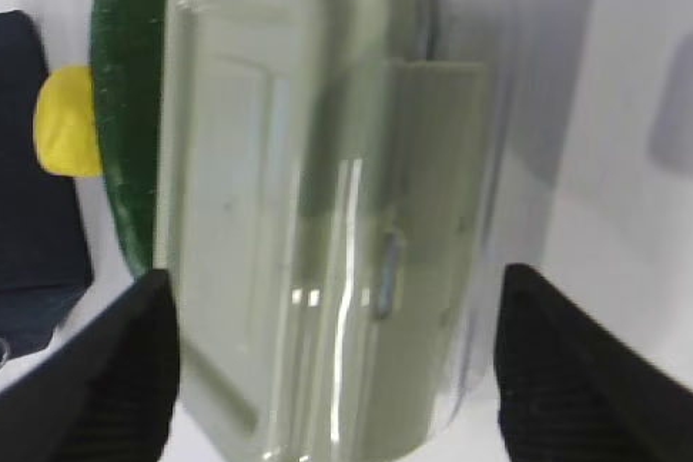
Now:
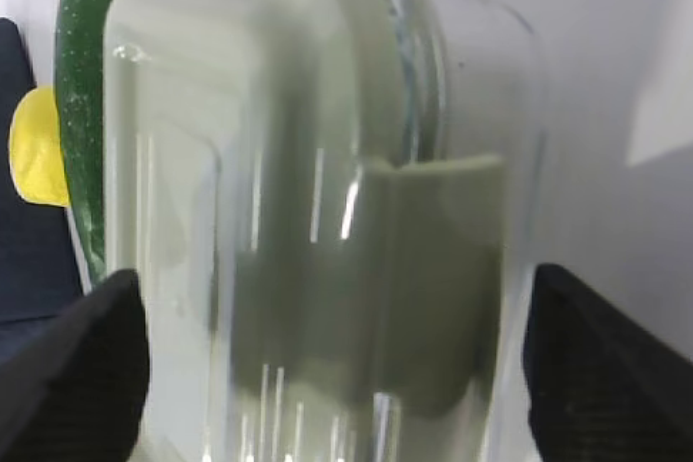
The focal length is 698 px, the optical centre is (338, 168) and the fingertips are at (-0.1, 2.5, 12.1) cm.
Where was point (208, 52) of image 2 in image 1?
out of view
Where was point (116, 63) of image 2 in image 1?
[179, 13]
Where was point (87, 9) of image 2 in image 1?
out of view
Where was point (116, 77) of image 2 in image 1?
[178, 25]
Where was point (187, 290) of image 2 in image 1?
[236, 187]
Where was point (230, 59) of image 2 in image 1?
out of view
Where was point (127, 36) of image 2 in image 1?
out of view
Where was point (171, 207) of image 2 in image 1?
[225, 124]
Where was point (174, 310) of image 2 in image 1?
[223, 206]
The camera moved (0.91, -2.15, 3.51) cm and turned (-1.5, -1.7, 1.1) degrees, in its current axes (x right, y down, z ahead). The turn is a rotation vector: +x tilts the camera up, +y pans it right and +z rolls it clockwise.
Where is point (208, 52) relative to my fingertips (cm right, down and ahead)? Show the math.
In image 1: out of view, so can't triangulate
Depth by eye ≈ 10.9 cm
Right of the camera = (x − centre x) × depth / focal length = (208 − 338) × 10.9 / 698 = -2.0 cm
Down from the camera = (y − centre y) × depth / focal length = (52 − 168) × 10.9 / 698 = -1.8 cm
Offset = (right, down, depth) − fingertips = (-2.0, -1.8, 10.9) − (-0.1, 2.5, 12.1) = (-1.9, -4.3, -1.2) cm
Between the fingers? no
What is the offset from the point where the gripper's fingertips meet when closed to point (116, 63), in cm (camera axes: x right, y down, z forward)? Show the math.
In image 1: (179, 13)
Lens distortion: small
Without the rotation = (179, 13) rotated by (1.5, 1.7, -1.1) degrees = (197, -2)
Parallax in x = 197 − 116 = 81 px
Pixels from centre = 197 − 338 = -141 px
Depth = (focal length × move right − pixels from centre × move ahead) / parallax = (698 × 0.91 − (-141) × 3.51) / 81 = (635.18 − (-494.91)) / 81 = 1130.09 / 81 = 14.0 cm
Right of the camera = (x − centre x) × depth / focal length = (116 − 338) × 14.0 / 698 = -4.5 cm
Down from the camera = (y − centre y) × depth / focal length = (63 − 168) × 14.0 / 698 = -2.1 cm
Offset = (right, down, depth) − fingertips = (-4.5, -2.1, 14.0) − (-0.1, 2.5, 12.1) = (-4.4, -4.6, 1.9) cm
Between the fingers? no
